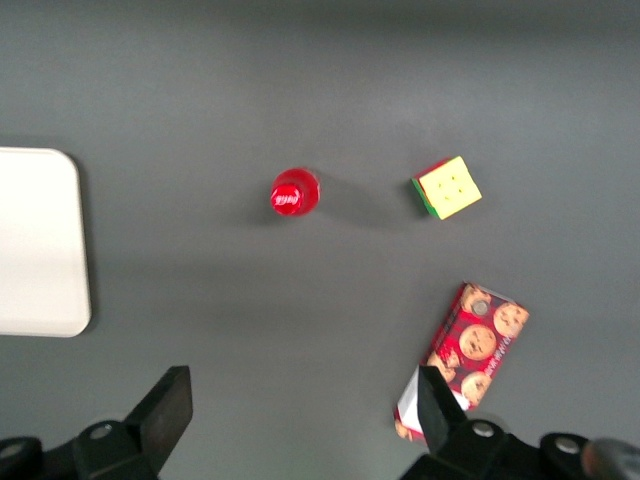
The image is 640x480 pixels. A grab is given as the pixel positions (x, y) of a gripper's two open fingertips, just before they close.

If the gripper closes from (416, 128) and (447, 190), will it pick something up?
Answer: No

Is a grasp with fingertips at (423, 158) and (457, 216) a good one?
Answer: Yes

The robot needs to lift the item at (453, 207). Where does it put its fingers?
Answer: [[436, 152], [449, 220]]

